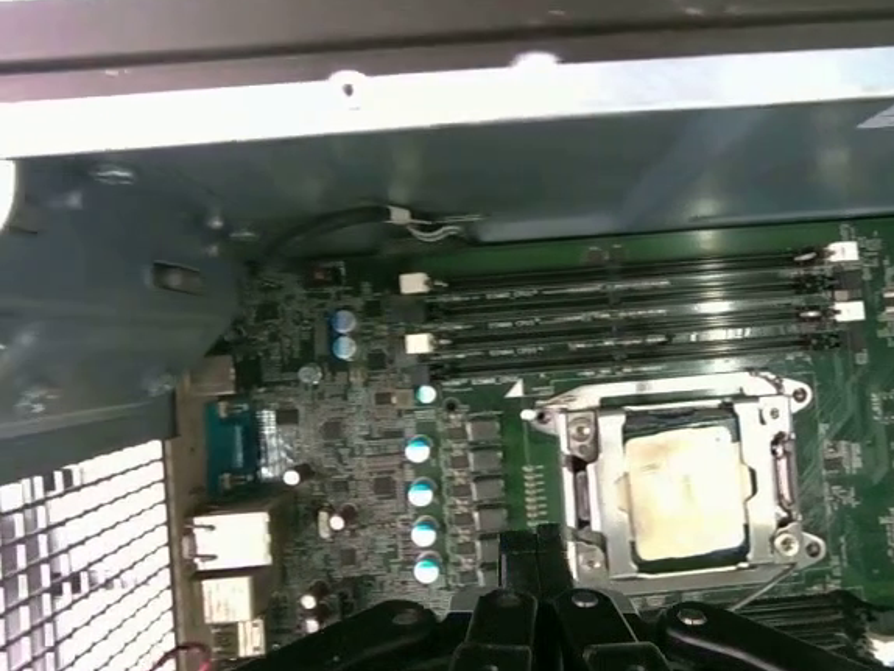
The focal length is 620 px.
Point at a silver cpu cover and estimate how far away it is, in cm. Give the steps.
Location: (679, 464)
Edge pixels: (564, 493), (794, 474)
Apparent size = √((794 - 564)² + (493 - 474)²) = 231 px
Physical size ≈ 8.1 cm
Distance from the camera = focal length × physical size / apparent size = 620 × 8.1 / 231 = 21.7 cm
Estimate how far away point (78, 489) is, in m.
0.14
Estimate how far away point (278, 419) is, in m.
0.22
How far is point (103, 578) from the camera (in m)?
0.15
